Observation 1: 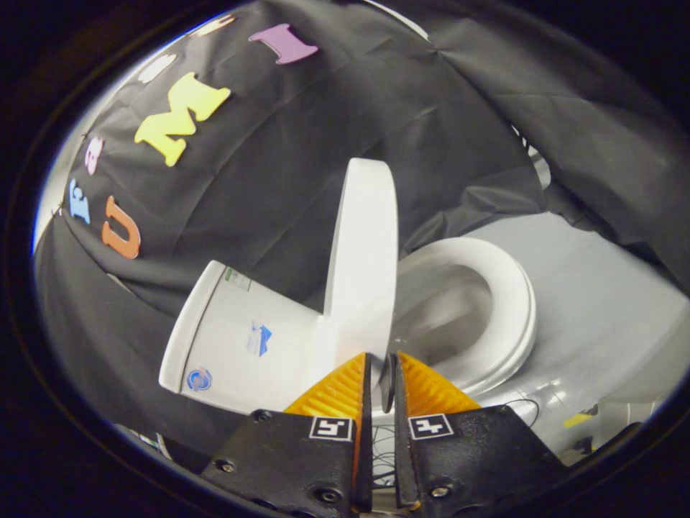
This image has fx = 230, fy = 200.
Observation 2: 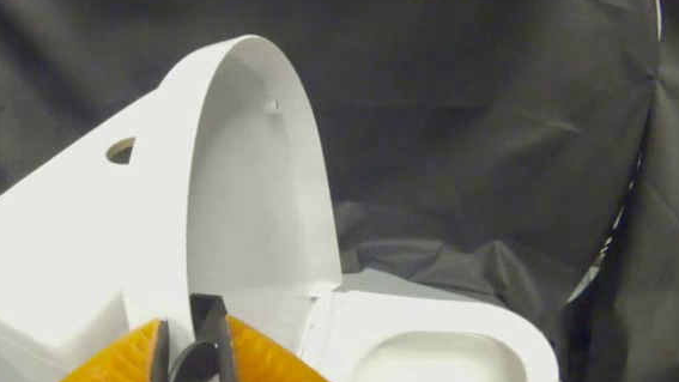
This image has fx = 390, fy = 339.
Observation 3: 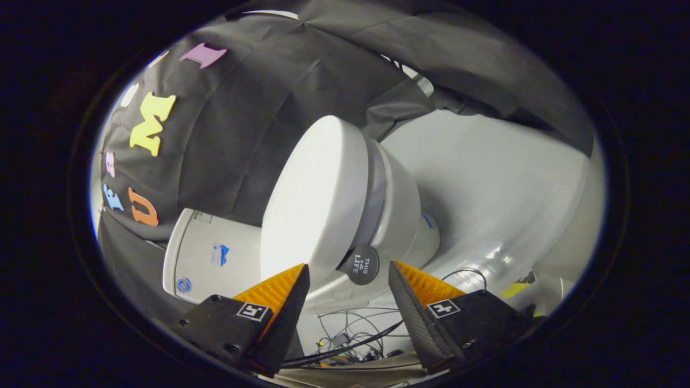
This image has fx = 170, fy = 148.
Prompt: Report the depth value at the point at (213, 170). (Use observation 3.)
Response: roughly 74.8 cm

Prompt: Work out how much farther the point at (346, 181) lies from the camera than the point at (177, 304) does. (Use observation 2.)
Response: roughly 93.4 cm

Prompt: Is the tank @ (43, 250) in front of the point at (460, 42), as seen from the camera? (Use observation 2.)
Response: yes

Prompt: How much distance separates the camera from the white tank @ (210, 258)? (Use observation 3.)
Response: roughly 34.4 cm

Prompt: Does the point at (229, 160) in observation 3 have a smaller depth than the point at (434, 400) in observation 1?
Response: no

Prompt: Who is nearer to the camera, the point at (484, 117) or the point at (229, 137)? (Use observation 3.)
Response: the point at (484, 117)

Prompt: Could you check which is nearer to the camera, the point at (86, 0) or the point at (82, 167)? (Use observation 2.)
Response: the point at (82, 167)

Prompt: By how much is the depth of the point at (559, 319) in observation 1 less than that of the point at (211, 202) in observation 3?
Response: 45.3 cm

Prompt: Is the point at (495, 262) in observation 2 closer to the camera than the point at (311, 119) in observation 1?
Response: no

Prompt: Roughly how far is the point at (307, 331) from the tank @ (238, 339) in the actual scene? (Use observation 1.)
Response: roughly 18.9 cm

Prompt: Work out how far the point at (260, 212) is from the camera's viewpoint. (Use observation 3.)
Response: roughly 107.9 cm

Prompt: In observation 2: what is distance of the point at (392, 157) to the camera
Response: roughly 101.9 cm

